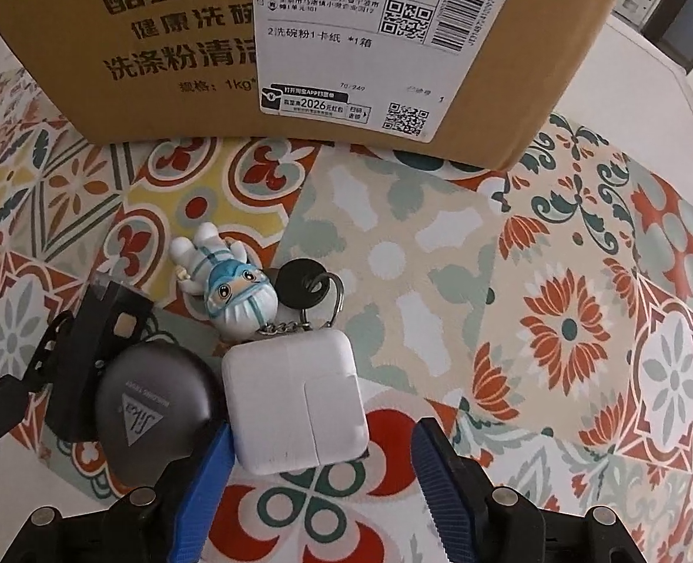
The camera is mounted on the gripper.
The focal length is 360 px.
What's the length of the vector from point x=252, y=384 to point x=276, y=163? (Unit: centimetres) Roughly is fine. Close to 11 cm.
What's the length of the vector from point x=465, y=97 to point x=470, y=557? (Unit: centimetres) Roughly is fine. Close to 14 cm.
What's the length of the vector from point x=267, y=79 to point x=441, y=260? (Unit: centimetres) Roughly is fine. Close to 10 cm.
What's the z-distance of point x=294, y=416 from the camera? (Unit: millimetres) It's roughly 105 mm from the lens.
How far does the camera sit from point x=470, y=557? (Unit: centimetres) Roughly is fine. It's about 5 cm away.
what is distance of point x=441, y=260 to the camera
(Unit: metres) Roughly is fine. Around 0.15 m.
